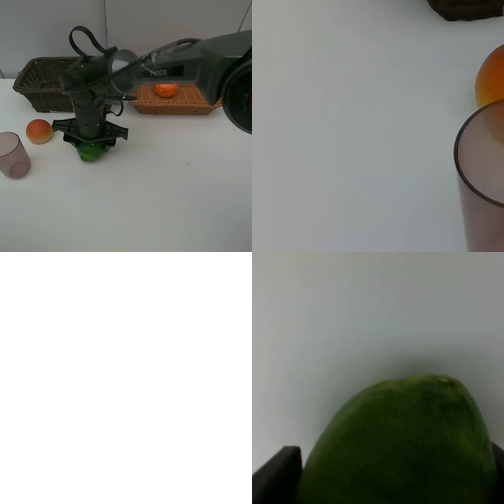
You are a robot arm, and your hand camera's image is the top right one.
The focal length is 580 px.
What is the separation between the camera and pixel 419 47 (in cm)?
46.8

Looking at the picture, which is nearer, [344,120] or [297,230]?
[297,230]

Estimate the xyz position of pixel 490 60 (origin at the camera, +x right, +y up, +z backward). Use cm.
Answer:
(7.8, 4.6, -40.0)

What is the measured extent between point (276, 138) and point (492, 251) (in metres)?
0.196

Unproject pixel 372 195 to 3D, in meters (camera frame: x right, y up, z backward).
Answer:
(-0.003, -0.047, -0.392)

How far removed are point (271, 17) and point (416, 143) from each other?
18.7 cm

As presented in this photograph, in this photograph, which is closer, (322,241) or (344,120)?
(322,241)

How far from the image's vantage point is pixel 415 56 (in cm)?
46.3

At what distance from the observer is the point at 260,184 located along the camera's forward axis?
1.360 feet

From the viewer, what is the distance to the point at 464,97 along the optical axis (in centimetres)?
43.0

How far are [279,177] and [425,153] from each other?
101mm

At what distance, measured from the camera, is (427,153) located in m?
0.405

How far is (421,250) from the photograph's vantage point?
362 mm

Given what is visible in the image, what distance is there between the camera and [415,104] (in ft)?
1.422

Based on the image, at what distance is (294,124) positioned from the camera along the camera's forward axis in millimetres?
442

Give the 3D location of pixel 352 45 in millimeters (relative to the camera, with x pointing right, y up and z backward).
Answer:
(-20, 65, -481)

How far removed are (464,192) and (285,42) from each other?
260 mm

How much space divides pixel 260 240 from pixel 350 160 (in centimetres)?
7.7

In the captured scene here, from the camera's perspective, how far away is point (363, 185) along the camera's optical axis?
398 mm

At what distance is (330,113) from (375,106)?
0.109 ft
